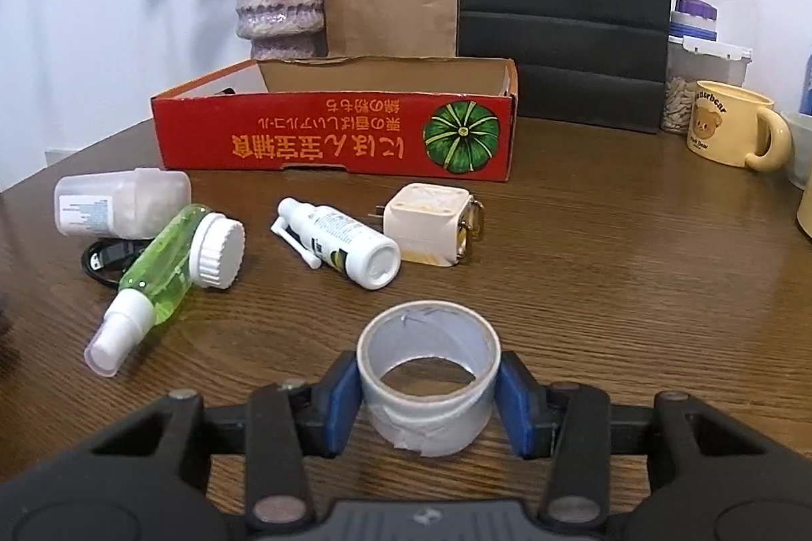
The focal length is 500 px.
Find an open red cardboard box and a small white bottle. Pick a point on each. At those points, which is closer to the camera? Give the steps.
Open red cardboard box: at (334, 137), depth: about 39.7 cm
Small white bottle: at (341, 241), depth: about 26.0 cm
Depths: 26.0 < 39.7
Closer to the camera: small white bottle
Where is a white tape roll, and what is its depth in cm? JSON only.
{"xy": [428, 382], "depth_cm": 19.8}
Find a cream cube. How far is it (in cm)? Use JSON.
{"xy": [432, 224], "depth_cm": 27.3}
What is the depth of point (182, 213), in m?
0.27
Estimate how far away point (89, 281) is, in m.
0.26
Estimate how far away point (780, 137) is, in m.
0.40
